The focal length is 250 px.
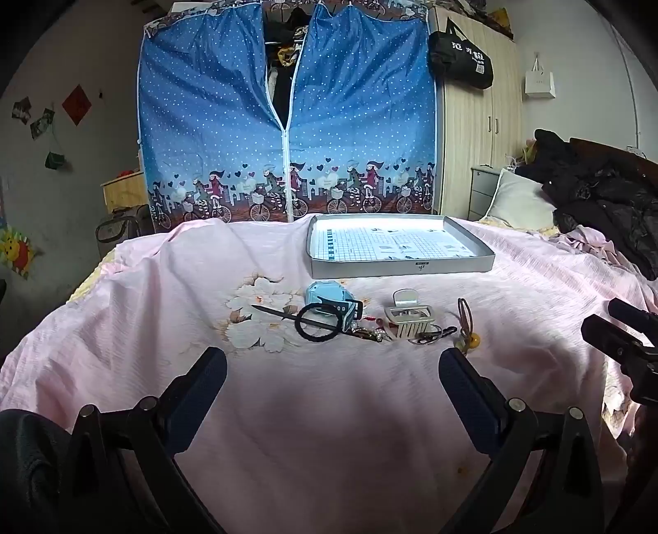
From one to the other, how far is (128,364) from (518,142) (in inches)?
79.15

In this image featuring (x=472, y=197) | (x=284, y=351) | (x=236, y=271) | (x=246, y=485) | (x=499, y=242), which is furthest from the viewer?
(x=472, y=197)

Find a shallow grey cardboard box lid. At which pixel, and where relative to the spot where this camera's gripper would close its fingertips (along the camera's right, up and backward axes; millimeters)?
(401, 267), offset (119, 50, -280)

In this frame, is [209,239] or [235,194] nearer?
[209,239]

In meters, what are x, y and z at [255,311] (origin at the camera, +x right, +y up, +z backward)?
(-0.100, -0.045, -0.324)

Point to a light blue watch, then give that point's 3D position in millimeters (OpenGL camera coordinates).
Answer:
(329, 302), at (-1, -32, -316)

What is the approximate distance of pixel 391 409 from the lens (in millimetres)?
179

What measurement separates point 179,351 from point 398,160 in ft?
3.979

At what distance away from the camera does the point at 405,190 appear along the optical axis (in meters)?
1.212

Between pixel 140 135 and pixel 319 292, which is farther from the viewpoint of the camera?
pixel 140 135

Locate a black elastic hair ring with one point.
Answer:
(319,325)

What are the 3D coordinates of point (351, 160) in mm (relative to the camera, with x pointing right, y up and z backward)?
(95, 542, -1088)

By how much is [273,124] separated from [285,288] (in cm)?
94.7

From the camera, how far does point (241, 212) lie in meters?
1.148

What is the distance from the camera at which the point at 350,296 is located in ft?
1.130

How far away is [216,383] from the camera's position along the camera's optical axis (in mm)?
88

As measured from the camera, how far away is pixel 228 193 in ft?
3.578

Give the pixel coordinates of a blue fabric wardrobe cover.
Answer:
(288, 123)

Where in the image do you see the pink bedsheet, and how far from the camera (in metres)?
(165, 288), 0.322 metres

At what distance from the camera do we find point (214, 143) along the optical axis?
0.969 m

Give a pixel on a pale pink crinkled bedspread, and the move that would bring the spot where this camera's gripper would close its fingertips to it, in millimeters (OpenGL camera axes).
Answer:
(370, 411), offset (32, -71, -47)

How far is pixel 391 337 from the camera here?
0.932 ft

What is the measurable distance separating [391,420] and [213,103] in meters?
1.315
